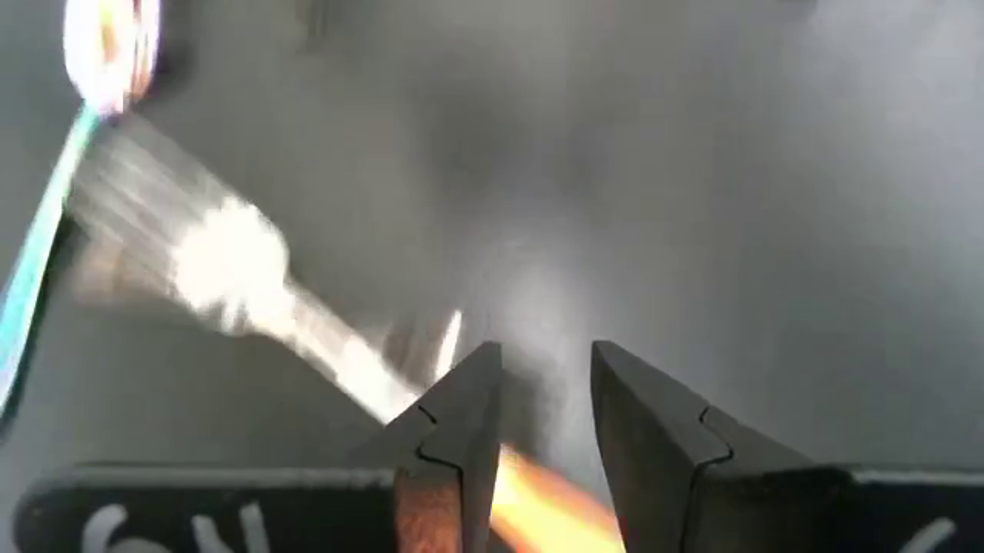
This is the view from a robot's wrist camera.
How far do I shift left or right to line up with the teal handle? 170 mm left
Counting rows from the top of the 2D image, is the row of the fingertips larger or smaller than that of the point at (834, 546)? smaller
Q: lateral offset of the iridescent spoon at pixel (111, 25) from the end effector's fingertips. 142 mm left
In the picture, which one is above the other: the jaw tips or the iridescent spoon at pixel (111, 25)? the iridescent spoon at pixel (111, 25)
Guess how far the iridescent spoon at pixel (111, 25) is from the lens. 166 mm
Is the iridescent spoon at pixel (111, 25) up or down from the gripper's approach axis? up
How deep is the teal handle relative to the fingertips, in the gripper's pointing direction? 56 mm
